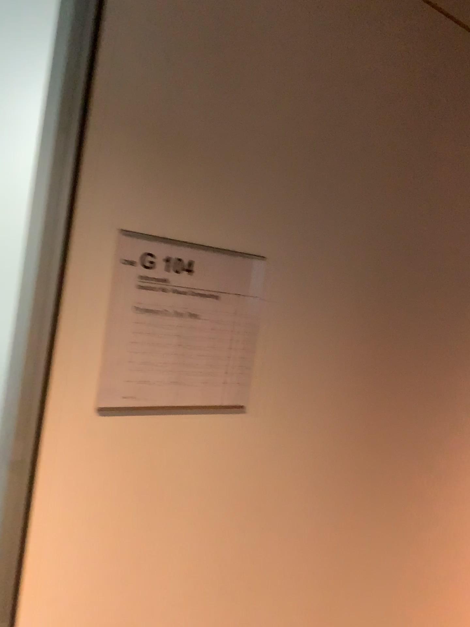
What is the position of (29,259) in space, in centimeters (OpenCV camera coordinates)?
(-25, -6, 63)

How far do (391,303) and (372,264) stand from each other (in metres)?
0.09

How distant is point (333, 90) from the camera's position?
755 millimetres

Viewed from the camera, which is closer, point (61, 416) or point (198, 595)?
point (61, 416)

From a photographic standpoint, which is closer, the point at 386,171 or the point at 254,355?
the point at 254,355

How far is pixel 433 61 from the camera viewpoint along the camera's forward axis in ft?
2.84

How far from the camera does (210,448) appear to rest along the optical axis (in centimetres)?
71

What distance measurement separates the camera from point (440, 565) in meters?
1.06

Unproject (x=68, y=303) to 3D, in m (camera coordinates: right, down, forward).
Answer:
(-0.19, 0.00, 0.59)

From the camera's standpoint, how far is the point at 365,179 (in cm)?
81

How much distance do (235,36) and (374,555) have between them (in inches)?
34.5

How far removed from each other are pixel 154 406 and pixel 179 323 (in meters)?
0.11

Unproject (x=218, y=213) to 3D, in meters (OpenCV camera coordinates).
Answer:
(-0.02, -0.12, 0.68)

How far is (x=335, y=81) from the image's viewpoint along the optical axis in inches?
29.8

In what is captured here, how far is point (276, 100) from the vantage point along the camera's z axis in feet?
2.31

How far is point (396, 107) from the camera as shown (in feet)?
2.73

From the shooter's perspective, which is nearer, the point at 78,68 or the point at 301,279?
the point at 78,68

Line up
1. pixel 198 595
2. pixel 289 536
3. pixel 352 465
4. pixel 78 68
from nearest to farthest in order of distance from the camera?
pixel 78 68
pixel 198 595
pixel 289 536
pixel 352 465

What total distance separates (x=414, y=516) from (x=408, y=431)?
18 centimetres

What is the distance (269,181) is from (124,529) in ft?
1.62

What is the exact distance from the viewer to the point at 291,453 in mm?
796

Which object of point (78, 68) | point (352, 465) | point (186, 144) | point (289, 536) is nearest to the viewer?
point (78, 68)

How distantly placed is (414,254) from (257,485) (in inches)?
18.3
